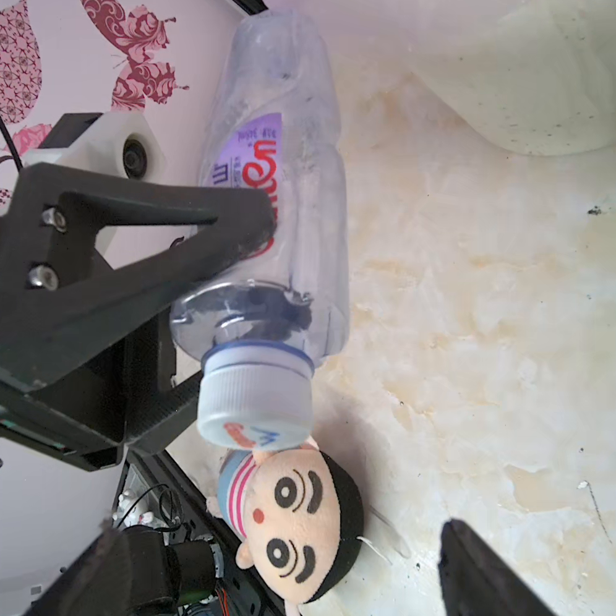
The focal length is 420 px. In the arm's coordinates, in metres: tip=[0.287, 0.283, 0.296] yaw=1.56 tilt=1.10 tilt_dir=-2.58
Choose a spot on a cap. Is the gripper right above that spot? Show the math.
Cap: at (256, 384)
Spot straight below the gripper: (590, 504)
Offset right in the image ≈ -0.004 m
Offset up in the image ≈ 0.035 m
Image right, in the arm's axes = (cos(yaw), sin(yaw)) = (cos(1.56), sin(1.56)) = (0.011, 1.000)
Image up, in the arm's axes = (-sin(yaw), cos(yaw)) = (-1.000, 0.011)
Move = offset right * image right + offset up * image up = -0.004 * (0.011, 1.000) + 0.035 * (-1.000, 0.011) = (-0.035, -0.004) m
New position = tip + move = (0.287, 0.283) + (-0.035, -0.004) = (0.252, 0.279) m
Distance to move = sqrt((-0.035)^2 + (-0.004)^2) = 0.035 m
Lined up (within 0.02 m)? 0.035 >= 0.02, so no
